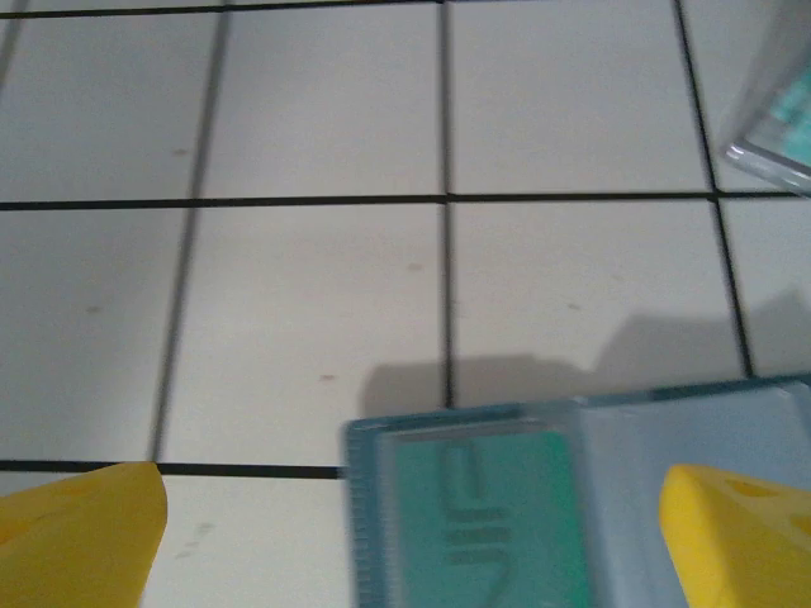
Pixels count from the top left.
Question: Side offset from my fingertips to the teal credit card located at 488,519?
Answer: Right 2.5 cm.

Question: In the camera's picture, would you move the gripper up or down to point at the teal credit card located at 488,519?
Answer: Down.

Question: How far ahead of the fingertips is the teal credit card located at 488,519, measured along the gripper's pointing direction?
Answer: Approximately 4.0 cm.

